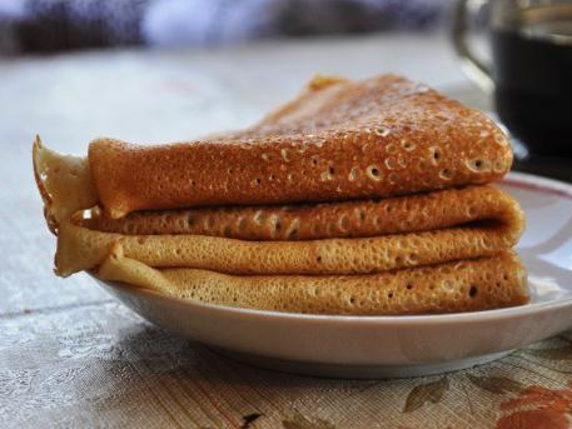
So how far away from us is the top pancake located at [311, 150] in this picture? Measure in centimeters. 45.0 centimeters
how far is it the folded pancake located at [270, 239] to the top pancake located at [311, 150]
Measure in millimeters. 27 millimeters
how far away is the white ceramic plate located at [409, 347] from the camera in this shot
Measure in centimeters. 41.6 centimeters
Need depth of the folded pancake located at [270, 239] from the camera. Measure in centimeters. 45.0 centimeters
